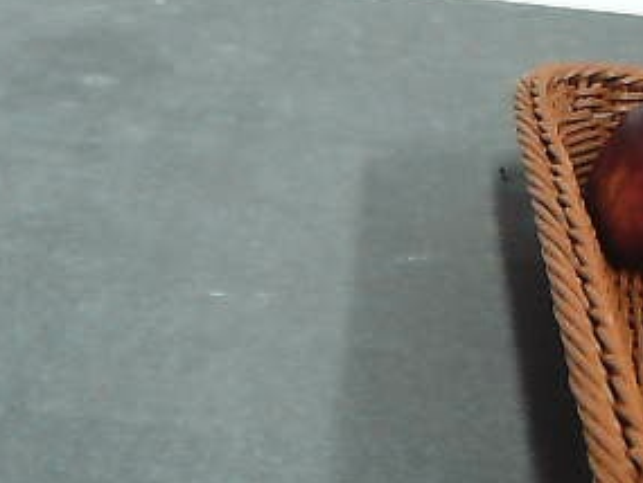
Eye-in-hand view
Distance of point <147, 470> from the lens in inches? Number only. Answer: 11.6
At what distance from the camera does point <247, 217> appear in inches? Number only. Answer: 16.8
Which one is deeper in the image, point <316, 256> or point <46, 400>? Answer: point <316, 256>
